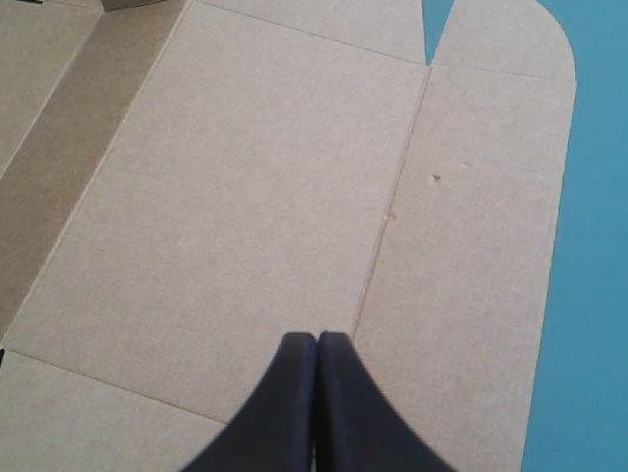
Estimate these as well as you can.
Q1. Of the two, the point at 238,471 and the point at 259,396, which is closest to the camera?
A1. the point at 238,471

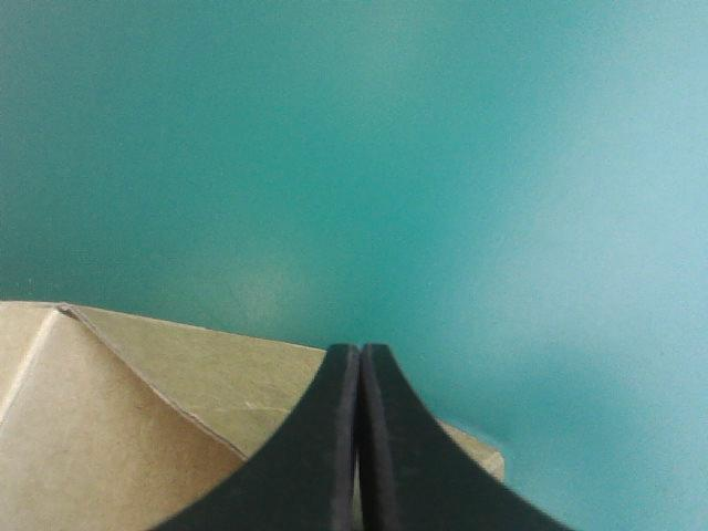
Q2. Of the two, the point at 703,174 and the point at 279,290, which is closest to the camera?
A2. the point at 703,174

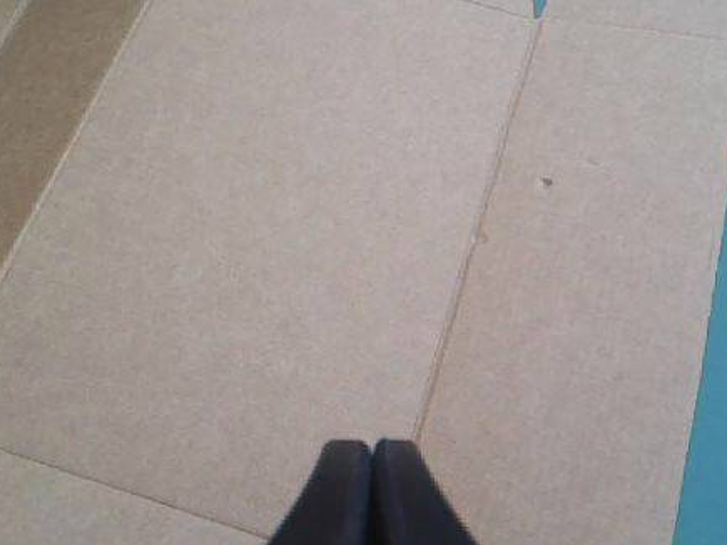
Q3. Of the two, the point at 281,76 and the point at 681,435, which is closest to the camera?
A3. the point at 681,435

